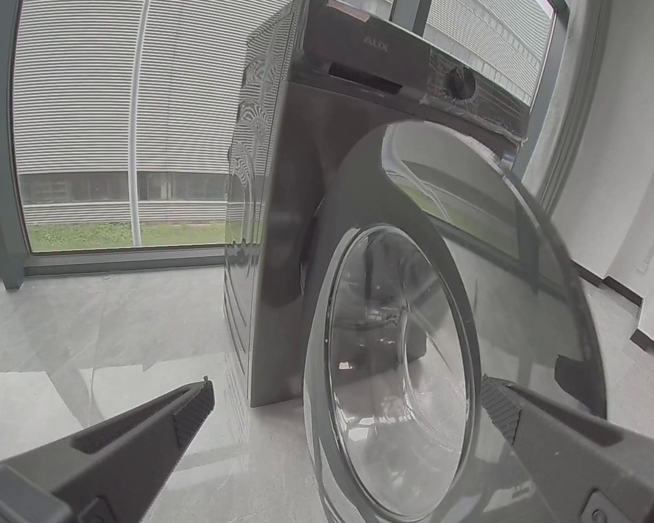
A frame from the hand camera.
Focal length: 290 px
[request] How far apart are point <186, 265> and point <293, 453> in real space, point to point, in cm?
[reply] 83.9 cm
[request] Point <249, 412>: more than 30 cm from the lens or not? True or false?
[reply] true
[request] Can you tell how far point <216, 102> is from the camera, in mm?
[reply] 898 mm
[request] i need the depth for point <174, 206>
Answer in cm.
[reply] 103.5 cm
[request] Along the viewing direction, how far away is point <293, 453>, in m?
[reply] 0.596 m
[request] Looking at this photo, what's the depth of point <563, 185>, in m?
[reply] 1.963 m
